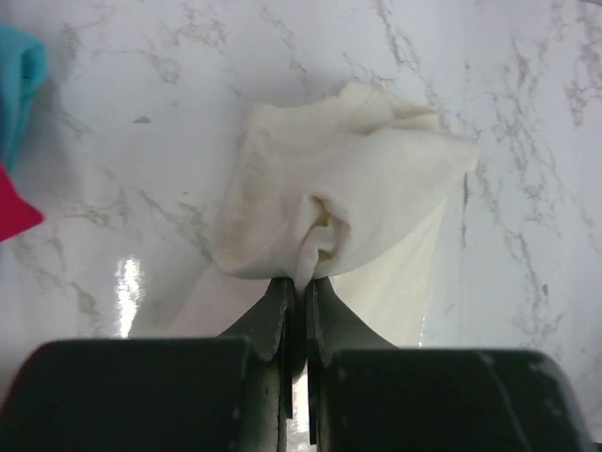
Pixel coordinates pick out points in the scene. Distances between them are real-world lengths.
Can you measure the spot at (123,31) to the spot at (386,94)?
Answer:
216 millimeters
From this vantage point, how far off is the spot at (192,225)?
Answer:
290 millimeters
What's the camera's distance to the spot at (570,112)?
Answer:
401 millimeters
